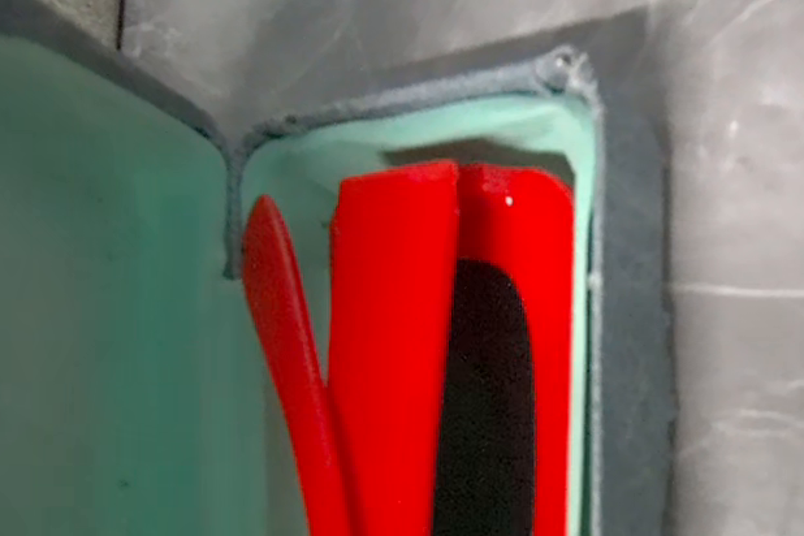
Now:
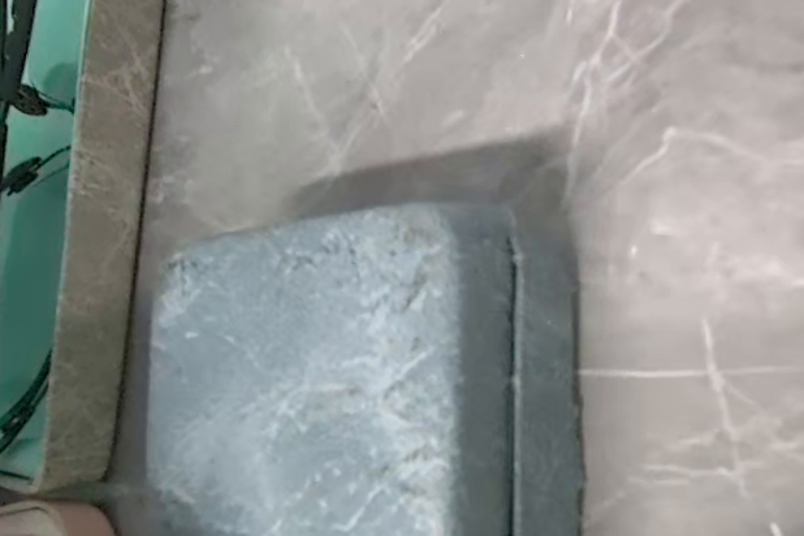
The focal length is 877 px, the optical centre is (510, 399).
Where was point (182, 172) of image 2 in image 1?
[162, 18]
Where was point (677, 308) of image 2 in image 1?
[790, 207]
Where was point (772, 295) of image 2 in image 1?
out of view
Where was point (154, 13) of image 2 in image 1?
out of view
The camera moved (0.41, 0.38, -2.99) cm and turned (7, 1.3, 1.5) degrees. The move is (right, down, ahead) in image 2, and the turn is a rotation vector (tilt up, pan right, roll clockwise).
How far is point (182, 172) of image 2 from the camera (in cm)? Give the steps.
In image 1: (162, 18)
Lens distortion: small, but non-square pixels can throw off triangulation
Depth by eye ≈ 20.0 cm
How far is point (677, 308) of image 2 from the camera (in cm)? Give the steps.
In image 1: (790, 207)
Lens distortion: small, but non-square pixels can throw off triangulation
Depth by eye ≈ 13.3 cm
